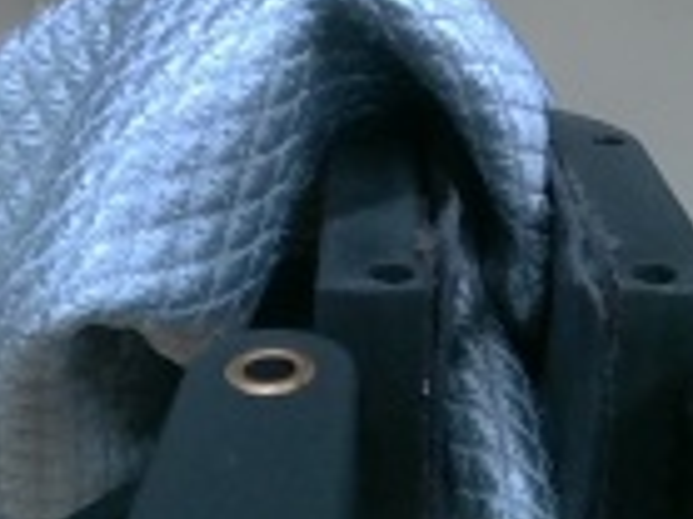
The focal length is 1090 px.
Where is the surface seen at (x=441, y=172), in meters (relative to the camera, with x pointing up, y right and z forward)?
(0.008, 0.009, 0.097)

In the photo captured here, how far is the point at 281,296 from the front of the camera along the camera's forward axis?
0.09m

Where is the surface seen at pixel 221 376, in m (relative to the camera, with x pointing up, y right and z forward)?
(-0.007, -0.008, 0.071)

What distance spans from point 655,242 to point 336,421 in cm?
2.9

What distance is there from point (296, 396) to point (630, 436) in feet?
0.08

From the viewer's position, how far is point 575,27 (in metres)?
0.22

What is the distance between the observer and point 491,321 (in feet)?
0.31

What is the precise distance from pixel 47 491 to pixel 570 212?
0.05m

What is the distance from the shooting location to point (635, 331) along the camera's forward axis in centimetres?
7.6

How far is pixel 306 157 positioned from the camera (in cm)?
9.5

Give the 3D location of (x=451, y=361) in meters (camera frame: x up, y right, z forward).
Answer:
(-0.008, 0.009, 0.089)

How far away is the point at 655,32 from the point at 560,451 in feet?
0.49

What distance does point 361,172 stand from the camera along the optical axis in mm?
92

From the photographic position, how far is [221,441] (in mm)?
66

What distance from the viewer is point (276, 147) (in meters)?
0.09

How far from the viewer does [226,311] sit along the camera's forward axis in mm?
91

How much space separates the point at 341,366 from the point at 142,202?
0.99 inches
